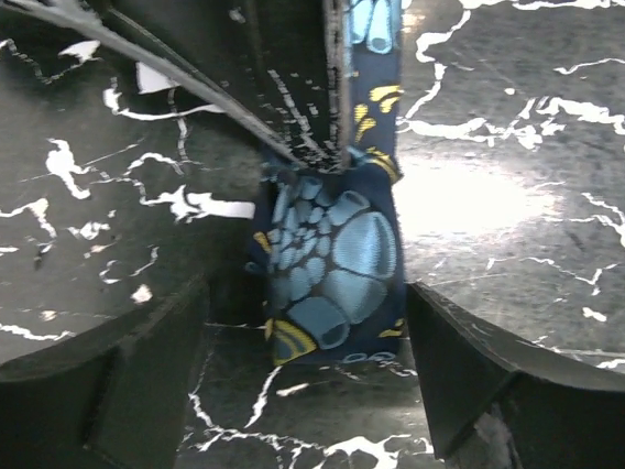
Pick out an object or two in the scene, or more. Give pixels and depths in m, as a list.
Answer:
- small coil (335, 270): 0.114 m

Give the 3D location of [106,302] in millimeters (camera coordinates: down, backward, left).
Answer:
(25, -156, 76)

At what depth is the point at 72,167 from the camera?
0.155 m

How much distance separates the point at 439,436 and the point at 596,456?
2.45 inches

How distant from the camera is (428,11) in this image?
0.502 ft

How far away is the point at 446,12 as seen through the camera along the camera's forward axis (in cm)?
15.3

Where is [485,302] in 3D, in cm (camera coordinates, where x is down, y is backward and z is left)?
(2.5, -15.6, -6.3)

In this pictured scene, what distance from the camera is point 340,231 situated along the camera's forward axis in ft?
0.381

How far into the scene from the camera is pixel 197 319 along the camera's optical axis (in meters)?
0.139

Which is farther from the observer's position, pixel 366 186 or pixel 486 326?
pixel 366 186

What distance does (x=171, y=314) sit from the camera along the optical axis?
0.112 m

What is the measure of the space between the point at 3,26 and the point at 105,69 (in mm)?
40

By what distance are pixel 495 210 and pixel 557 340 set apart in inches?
2.10

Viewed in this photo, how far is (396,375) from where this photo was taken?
0.515 feet

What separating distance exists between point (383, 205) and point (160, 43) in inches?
2.80

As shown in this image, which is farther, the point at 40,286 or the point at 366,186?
the point at 40,286

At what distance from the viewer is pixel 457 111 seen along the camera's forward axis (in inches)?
6.07

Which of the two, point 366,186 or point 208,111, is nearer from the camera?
point 366,186
